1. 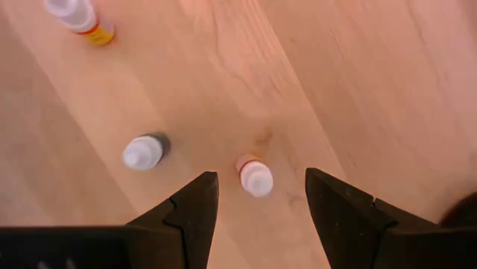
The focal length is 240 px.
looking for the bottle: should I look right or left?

left

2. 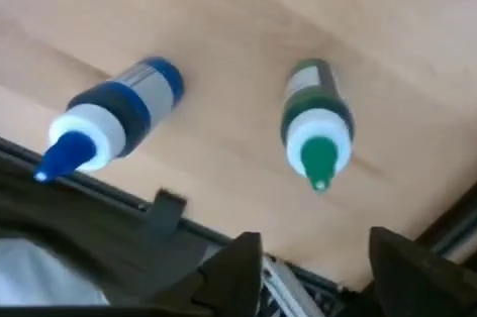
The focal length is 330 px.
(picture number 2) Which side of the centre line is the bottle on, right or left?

left

